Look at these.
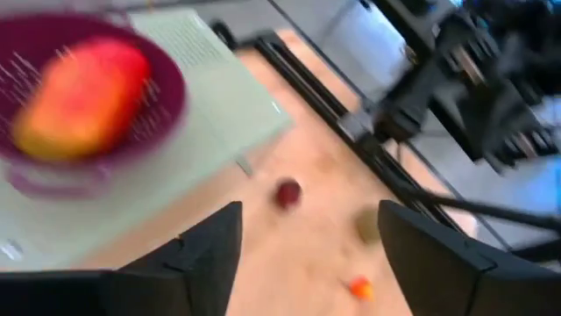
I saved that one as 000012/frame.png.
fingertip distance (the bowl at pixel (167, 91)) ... 19.5 cm
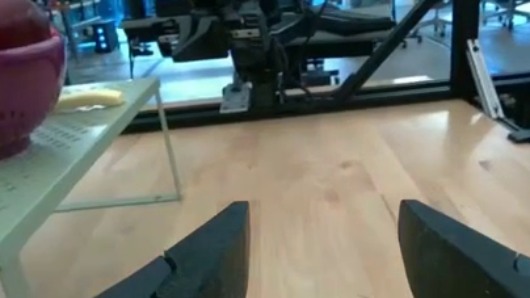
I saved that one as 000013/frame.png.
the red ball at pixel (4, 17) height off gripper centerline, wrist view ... 3.8 cm up
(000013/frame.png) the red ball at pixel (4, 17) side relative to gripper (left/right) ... left
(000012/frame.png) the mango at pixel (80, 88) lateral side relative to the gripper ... left
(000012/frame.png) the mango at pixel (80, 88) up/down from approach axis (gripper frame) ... 3.6 cm up
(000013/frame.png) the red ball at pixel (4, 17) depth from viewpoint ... 25.4 cm
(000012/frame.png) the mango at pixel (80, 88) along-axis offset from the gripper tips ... 11.0 cm
